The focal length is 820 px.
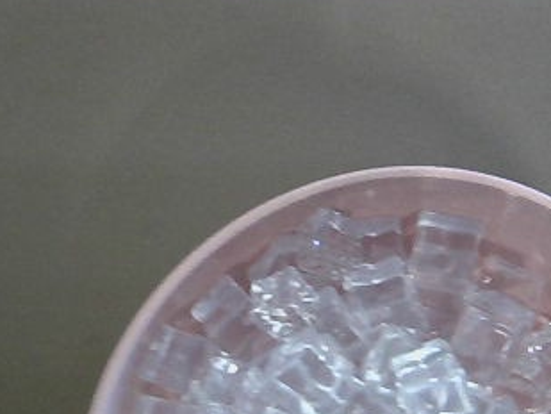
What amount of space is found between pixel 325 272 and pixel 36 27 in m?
0.15

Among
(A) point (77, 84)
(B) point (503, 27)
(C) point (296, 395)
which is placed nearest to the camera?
(C) point (296, 395)

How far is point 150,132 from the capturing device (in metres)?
0.34

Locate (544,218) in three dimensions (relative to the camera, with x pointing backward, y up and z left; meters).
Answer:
(-0.272, -0.004, -0.087)

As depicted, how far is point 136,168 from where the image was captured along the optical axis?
34.0 cm

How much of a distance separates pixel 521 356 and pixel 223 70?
16.1cm

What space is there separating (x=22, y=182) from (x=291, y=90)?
4.66 inches

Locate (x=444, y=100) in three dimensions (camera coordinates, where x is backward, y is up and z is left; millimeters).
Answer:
(-355, 45, -72)

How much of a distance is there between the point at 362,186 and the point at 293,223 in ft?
0.16

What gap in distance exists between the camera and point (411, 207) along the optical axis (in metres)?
0.30

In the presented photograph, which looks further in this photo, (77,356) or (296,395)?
(77,356)

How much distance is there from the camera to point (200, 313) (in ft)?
1.00

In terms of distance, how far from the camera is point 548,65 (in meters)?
0.36

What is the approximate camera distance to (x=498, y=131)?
359mm

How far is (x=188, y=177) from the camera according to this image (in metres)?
0.34

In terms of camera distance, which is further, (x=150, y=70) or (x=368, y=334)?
(x=150, y=70)

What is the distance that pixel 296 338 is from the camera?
294 mm

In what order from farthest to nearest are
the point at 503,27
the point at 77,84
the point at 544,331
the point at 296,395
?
the point at 503,27, the point at 77,84, the point at 544,331, the point at 296,395

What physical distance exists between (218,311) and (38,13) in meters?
0.14

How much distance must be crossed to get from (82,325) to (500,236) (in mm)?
170

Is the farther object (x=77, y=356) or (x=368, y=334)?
(x=77, y=356)

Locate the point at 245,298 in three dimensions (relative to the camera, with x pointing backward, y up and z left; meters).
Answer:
(-0.297, -0.033, 0.011)

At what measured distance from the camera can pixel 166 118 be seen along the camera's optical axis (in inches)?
13.41
